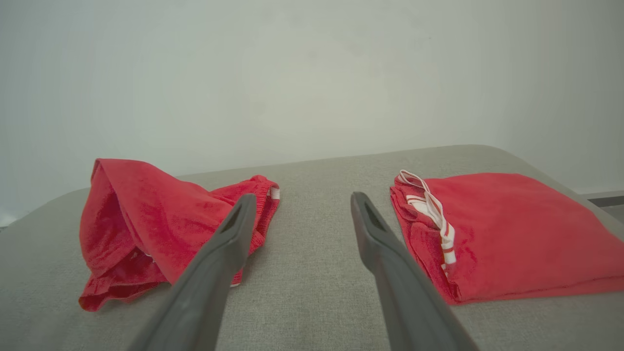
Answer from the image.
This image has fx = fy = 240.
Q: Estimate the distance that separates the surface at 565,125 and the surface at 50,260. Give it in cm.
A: approximately 112.2 centimetres
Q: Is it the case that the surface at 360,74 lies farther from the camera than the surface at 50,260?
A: yes
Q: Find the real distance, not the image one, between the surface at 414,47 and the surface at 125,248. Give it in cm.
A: approximately 65.2 centimetres
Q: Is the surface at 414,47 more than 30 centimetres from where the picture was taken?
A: yes
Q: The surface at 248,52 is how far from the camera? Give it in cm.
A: approximately 55.8 centimetres
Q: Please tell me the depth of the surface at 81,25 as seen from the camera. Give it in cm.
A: approximately 54.1 centimetres
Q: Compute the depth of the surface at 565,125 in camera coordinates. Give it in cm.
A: approximately 59.4 centimetres
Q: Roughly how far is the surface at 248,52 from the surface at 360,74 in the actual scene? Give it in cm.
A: approximately 27.2 centimetres
